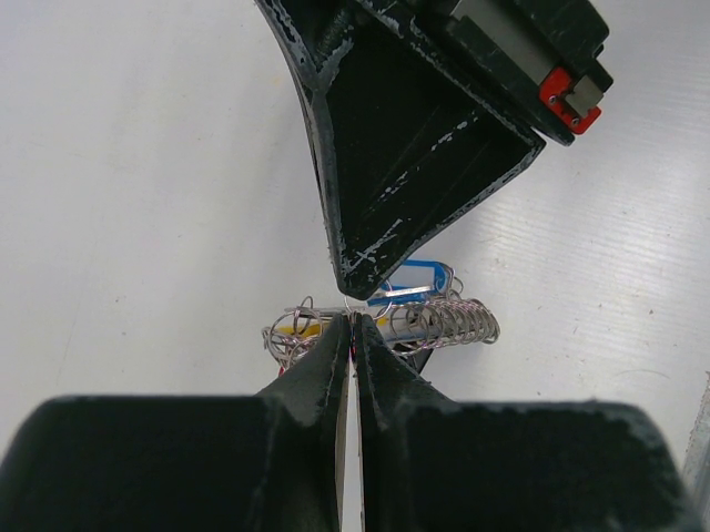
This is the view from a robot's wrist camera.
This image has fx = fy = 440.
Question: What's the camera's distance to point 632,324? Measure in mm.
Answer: 268 millimetres

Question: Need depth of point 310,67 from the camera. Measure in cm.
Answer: 9.9 centimetres

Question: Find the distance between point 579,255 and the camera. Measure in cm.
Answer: 27.6 centimetres

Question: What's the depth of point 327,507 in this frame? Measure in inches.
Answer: 2.7 inches

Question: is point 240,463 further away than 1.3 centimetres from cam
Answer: Yes

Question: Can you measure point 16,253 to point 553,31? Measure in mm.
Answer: 437 millimetres

